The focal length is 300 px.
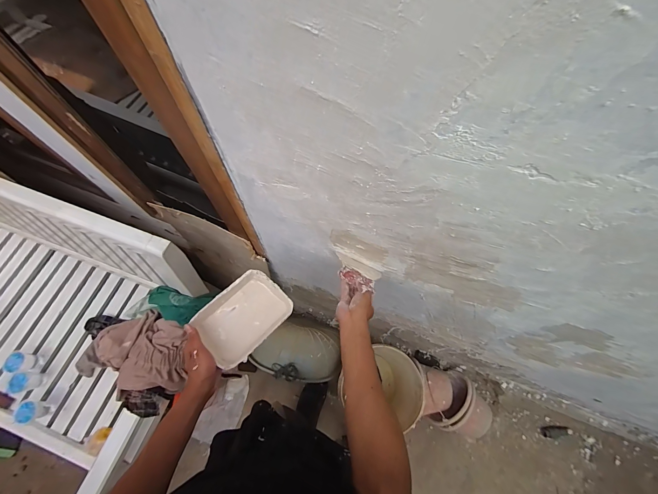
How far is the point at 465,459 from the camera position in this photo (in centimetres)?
138.2

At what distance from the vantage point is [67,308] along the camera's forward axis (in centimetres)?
117.5

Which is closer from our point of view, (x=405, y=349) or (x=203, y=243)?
(x=203, y=243)

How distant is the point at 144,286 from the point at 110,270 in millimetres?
140

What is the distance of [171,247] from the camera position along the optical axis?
77.0 cm

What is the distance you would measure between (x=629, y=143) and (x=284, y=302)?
526mm

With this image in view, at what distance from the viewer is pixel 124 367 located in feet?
3.202

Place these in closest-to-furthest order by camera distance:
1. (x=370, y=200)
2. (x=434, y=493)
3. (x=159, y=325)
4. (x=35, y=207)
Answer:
(x=370, y=200) < (x=35, y=207) < (x=159, y=325) < (x=434, y=493)

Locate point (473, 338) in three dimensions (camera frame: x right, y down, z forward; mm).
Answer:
(461, 290, 949)

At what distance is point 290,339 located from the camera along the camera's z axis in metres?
1.188

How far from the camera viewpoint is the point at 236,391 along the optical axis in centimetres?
142.7

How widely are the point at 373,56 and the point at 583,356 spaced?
891mm

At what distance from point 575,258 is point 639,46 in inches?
11.55

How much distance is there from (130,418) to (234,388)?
551mm

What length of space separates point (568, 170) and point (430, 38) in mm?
190

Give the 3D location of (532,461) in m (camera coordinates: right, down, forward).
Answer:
(0.941, 0.988, 1.374)

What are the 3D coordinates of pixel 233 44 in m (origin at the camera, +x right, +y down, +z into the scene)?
(-0.100, -0.211, 0.310)

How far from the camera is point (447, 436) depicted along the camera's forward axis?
1410 millimetres

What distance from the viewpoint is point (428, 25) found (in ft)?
0.748

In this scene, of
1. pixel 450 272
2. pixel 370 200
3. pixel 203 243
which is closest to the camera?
pixel 370 200

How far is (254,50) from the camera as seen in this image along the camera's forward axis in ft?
1.012

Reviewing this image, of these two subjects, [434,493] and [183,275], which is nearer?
[183,275]

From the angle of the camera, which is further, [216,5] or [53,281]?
[53,281]
